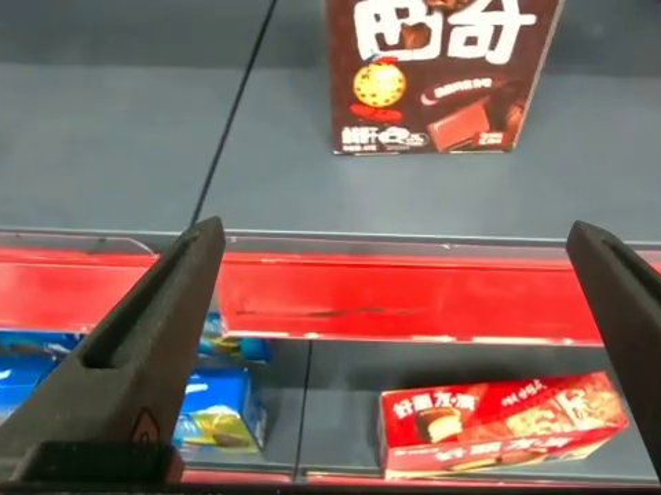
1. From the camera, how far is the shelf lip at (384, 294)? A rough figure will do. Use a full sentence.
The shelf lip at (384, 294) has a depth from the camera of 19 cm.
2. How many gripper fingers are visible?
Two gripper fingers are visible.
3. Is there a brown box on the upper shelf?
Yes, a brown box stands on the upper shelf.
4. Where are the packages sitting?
On grey store shelves.
